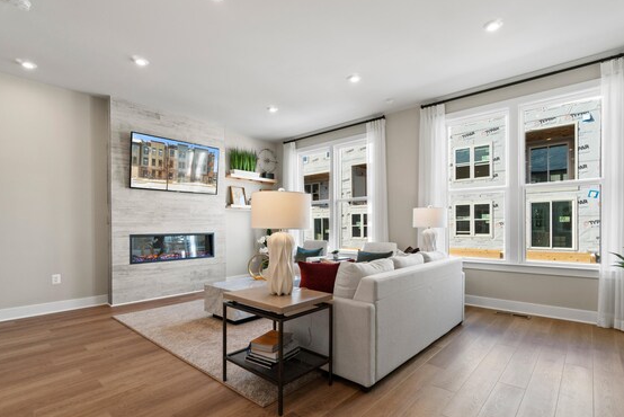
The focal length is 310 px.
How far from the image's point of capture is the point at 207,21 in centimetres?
283

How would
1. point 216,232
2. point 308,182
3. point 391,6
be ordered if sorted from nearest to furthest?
point 391,6 < point 216,232 < point 308,182

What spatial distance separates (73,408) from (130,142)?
370cm

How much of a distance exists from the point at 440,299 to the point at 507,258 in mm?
1664

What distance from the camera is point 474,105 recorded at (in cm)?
434

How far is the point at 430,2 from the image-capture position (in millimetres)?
2598

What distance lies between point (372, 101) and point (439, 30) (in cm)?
181

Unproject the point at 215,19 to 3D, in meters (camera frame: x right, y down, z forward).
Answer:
(-0.84, -1.65, 2.80)

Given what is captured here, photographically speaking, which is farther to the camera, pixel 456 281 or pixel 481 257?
pixel 481 257

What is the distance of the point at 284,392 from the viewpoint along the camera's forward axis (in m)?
2.10

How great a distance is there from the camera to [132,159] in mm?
4625

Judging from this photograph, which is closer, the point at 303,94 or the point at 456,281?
the point at 456,281

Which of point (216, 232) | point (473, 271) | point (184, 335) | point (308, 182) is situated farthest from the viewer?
point (308, 182)

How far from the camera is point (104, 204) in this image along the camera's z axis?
4.61 metres

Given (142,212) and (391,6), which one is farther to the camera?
(142,212)

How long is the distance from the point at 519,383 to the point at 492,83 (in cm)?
360

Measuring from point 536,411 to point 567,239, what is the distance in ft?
8.81

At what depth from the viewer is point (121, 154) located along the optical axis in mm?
4597

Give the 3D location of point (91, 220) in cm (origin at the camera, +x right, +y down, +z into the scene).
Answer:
(-312, 17, 449)

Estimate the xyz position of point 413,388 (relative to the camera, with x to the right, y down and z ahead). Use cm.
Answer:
(71, 126, 215)

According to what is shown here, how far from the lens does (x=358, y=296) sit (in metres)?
2.20

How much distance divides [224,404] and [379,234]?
371 centimetres

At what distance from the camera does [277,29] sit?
9.74 ft
